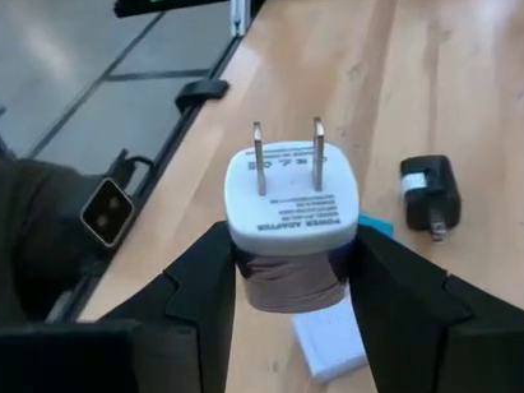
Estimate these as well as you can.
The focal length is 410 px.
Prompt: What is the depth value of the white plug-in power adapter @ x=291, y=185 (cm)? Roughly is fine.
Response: approx. 9 cm

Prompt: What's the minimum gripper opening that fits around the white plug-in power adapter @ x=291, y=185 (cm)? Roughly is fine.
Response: approx. 3 cm

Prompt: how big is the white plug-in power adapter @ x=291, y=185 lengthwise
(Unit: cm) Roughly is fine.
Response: approx. 4 cm

